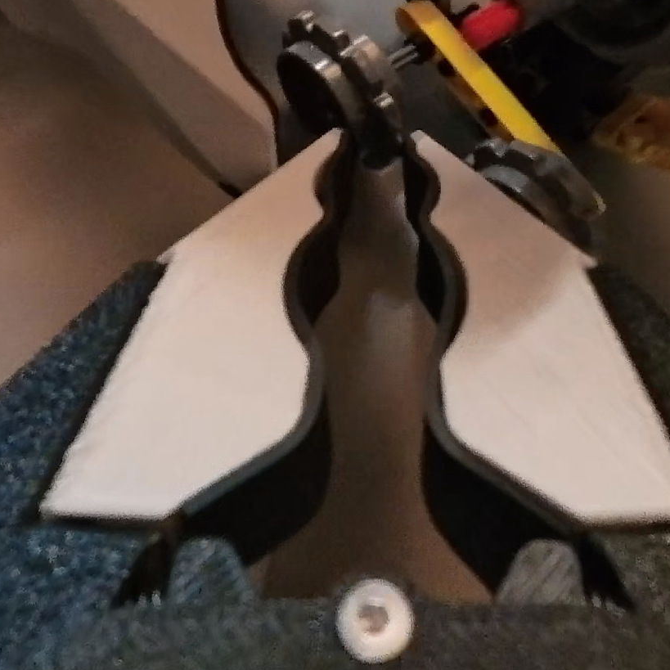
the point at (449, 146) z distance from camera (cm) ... 17.4
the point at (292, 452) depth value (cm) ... 7.4
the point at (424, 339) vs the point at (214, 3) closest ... point at (214, 3)
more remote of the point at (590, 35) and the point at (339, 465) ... point at (339, 465)
